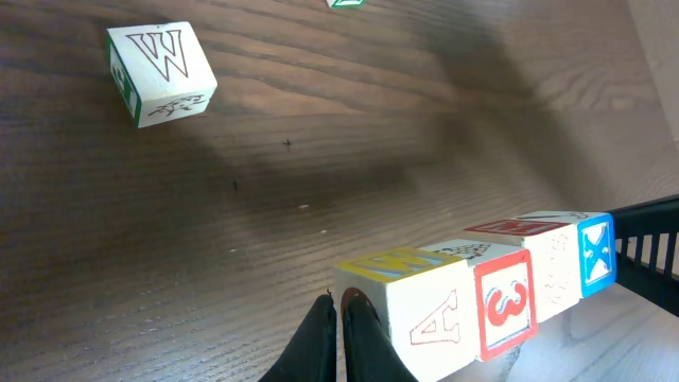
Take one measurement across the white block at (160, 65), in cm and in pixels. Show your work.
True size ≈ 3.7 cm
Endpoints: (151, 26), (174, 118)
Size in pixels = √((174 - 151)² + (118 - 26)²) = 95 px
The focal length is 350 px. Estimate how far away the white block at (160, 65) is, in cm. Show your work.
Depth = focal length × true size / size in pixels = 350 × 3.7 / 95 = 13.6 cm
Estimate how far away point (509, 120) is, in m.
0.324
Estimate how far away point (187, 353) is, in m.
0.143
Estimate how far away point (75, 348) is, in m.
0.124
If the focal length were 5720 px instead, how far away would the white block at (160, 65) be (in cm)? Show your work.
Depth = focal length × true size / size in pixels = 5720 × 3.7 / 95 = 222.8 cm
